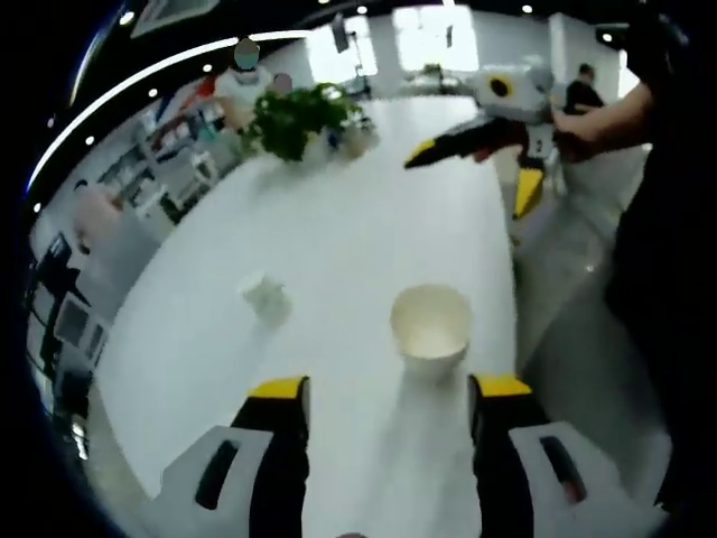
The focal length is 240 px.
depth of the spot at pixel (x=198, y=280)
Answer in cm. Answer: Approximately 46.3 centimetres.
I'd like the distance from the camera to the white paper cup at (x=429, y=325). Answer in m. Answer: Approximately 0.199 metres.
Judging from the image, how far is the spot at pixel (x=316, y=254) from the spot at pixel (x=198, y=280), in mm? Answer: Approximately 337 millimetres.
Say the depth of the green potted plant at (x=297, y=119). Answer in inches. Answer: Approximately 21.2 inches.
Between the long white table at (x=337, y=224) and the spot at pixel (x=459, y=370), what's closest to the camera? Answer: The spot at pixel (x=459, y=370).
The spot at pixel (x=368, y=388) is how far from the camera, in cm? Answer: Approximately 26.8 centimetres.
